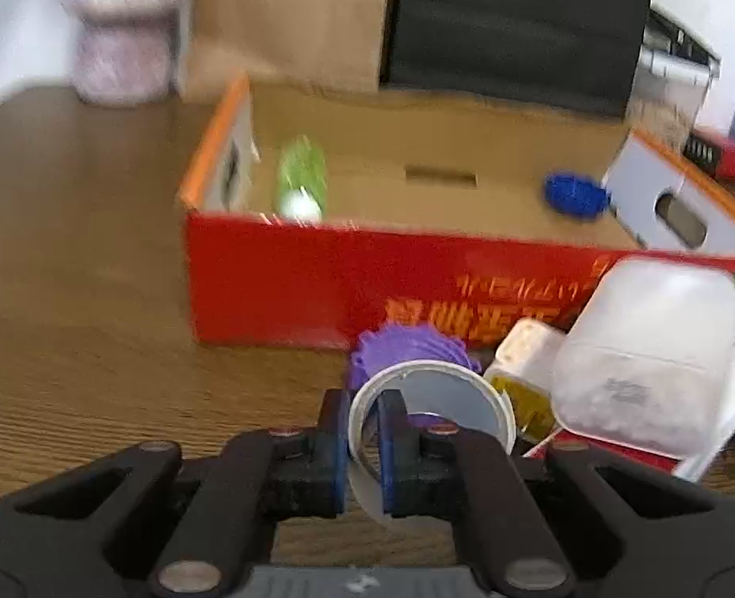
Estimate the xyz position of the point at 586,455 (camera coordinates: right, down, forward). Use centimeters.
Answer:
(3.7, 2.7, 9.2)

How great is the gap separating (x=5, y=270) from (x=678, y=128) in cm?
65.3

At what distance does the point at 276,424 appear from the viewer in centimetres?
23.5

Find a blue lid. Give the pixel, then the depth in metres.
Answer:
(575, 193), 0.436 metres

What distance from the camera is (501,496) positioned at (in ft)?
0.265

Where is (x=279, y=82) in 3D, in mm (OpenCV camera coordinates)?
(-66, -161, 416)

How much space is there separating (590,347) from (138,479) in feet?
0.511

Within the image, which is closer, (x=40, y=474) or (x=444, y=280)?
(x=40, y=474)

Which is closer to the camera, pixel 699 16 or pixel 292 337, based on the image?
pixel 292 337

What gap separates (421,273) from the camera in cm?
25.1

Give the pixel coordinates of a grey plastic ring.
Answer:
(430,392)

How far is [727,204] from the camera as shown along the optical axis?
0.334 m

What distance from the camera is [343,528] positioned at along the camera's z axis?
0.197 metres

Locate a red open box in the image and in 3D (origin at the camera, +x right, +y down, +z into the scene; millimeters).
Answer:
[470, 276], at (45, -9, 254)

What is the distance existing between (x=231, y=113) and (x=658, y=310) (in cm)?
25.6

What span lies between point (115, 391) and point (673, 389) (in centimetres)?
21.8

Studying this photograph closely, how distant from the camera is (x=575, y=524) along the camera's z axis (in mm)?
80

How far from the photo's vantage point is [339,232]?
23.6 centimetres

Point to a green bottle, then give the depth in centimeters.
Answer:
(301, 178), 37.4 centimeters

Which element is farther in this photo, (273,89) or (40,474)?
(273,89)

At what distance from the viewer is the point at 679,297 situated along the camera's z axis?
0.681 feet
